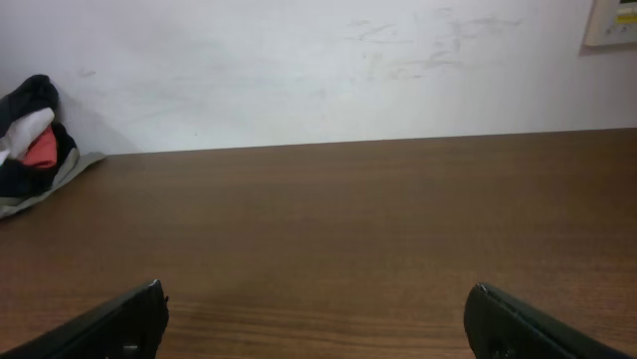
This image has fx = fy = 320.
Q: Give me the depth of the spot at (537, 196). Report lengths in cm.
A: approximately 40.5 cm
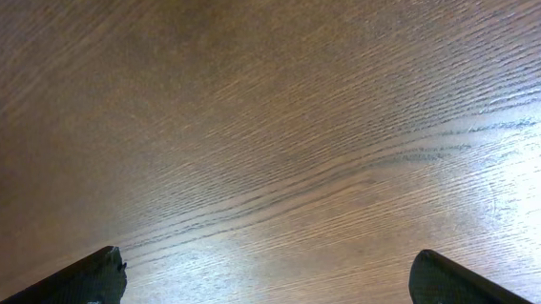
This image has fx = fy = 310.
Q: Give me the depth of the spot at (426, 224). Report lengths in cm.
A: approximately 22.1 cm
